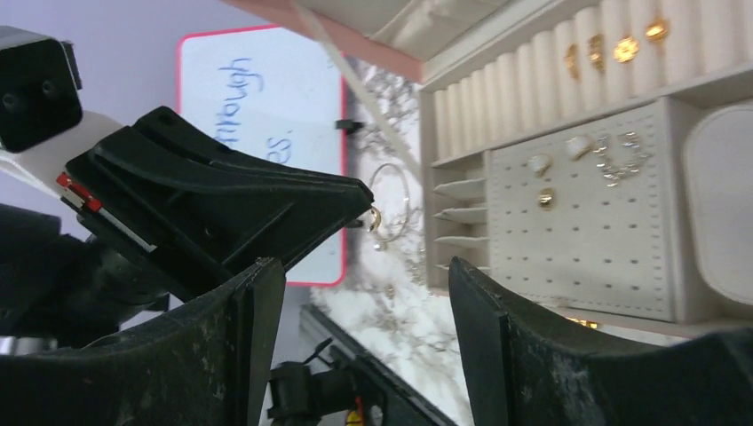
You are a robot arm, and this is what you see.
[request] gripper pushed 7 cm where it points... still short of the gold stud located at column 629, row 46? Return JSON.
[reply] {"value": true}
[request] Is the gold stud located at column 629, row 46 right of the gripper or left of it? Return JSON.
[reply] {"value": "right"}
